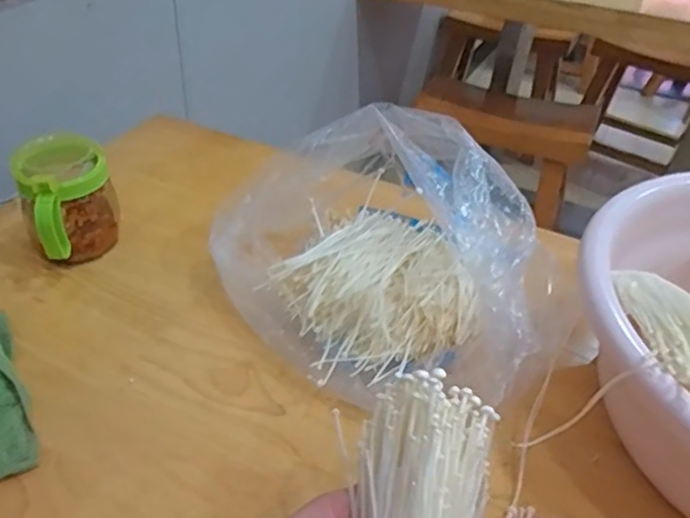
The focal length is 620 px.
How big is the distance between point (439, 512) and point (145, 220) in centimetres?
45.8

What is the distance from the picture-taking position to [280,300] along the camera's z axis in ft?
1.681

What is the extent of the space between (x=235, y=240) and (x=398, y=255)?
14.9cm

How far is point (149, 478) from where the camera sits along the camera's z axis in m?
0.411

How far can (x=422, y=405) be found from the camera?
312mm

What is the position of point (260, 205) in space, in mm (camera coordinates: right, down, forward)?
(-77, -49, 562)

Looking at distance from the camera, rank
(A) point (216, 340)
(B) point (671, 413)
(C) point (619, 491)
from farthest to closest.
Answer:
(A) point (216, 340)
(C) point (619, 491)
(B) point (671, 413)

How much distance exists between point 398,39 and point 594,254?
6.020ft

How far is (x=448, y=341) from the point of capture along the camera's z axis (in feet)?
1.618

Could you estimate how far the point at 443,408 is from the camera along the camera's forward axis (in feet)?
1.049

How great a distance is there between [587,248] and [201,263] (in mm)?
341

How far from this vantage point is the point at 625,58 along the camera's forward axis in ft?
7.623

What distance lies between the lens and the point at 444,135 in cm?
51.7

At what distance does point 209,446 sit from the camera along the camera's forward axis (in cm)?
43.6

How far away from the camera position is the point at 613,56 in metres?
2.316

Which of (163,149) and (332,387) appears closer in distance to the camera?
(332,387)

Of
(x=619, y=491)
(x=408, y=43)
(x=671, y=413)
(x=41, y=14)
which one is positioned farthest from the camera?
(x=408, y=43)

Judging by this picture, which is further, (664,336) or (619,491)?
(619,491)

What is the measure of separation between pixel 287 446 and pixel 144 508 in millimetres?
104

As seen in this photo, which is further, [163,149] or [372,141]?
[163,149]

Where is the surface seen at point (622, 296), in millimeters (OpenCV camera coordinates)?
(179, 24, 412)

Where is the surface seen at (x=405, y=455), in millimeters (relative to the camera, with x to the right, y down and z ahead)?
(29, 97, 309)

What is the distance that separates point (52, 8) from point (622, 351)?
29.32 inches
